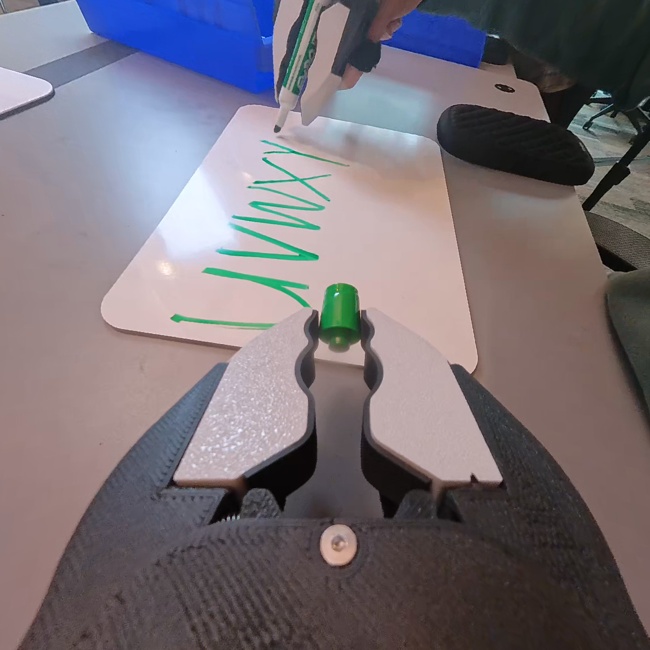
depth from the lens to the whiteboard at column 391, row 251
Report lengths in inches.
9.6 in
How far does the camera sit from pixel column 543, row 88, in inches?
27.8 in
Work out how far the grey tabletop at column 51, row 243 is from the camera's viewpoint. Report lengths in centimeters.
21.6 cm
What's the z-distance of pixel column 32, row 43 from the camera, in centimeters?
40.3 cm
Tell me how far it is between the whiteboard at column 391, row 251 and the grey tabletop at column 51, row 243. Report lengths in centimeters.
23.4 cm
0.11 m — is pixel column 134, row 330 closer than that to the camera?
no
